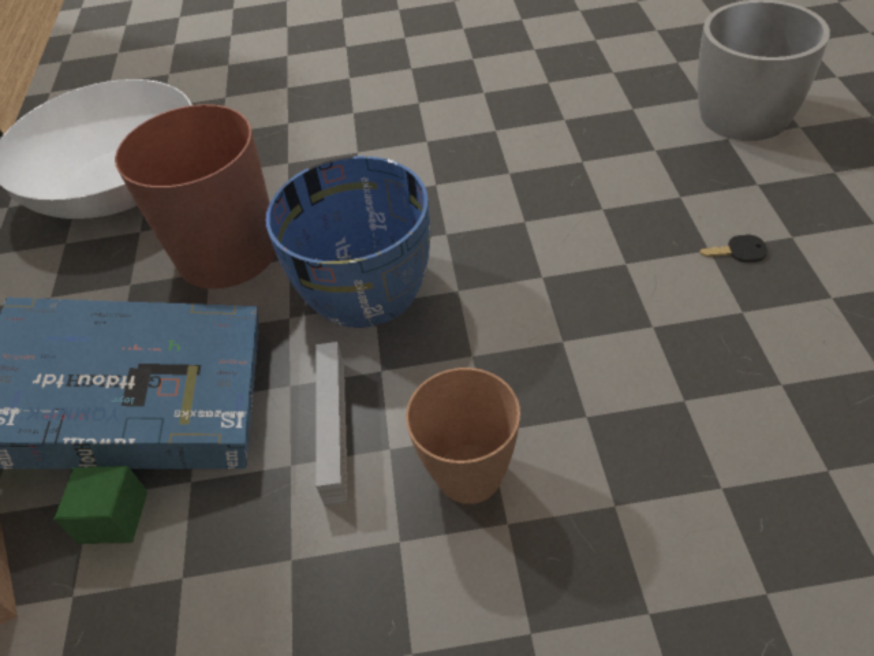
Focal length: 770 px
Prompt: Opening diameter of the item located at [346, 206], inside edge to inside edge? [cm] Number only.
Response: 10.0

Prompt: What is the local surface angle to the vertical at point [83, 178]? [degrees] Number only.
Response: 90

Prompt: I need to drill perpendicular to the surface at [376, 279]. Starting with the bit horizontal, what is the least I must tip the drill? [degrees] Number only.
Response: 3

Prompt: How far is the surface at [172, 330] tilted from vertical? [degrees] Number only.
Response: 76

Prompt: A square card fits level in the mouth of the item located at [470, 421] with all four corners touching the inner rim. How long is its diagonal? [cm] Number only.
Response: 5.6

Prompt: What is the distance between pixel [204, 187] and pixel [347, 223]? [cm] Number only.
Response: 11.0

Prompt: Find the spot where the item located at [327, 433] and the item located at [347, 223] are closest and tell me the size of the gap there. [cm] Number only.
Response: 2.2

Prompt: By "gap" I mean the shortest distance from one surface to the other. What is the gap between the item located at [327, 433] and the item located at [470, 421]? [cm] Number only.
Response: 4.6

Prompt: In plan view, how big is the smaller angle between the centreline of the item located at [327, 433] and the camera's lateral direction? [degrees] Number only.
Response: 84

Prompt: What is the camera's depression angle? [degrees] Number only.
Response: 49

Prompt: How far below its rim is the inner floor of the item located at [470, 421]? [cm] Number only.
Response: 5.9

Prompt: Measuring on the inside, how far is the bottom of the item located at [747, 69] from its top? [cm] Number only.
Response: 7.4

